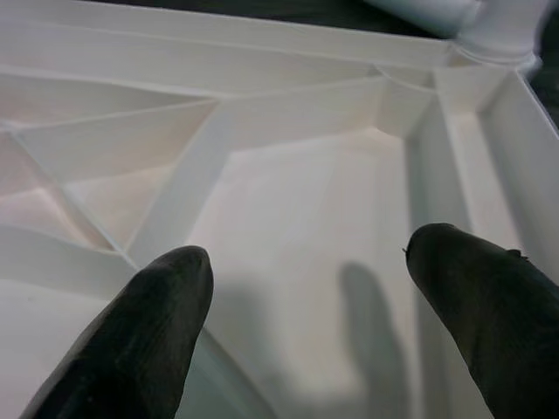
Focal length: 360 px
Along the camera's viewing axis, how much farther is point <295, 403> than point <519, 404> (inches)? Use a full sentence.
Along the optical axis, point <295, 403> is offset behind point <519, 404> by 1.8 in.
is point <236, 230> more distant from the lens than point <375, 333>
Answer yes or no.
Yes.
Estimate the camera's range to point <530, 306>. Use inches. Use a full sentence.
Point <530, 306> has a depth from the camera of 2.4 in.
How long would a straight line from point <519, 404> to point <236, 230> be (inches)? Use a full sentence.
The estimated distance from point <236, 230> to point <519, 404> is 4.5 in.
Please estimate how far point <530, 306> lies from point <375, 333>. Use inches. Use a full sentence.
The direct distance between point <530, 306> and point <375, 333> works out to 2.7 in.
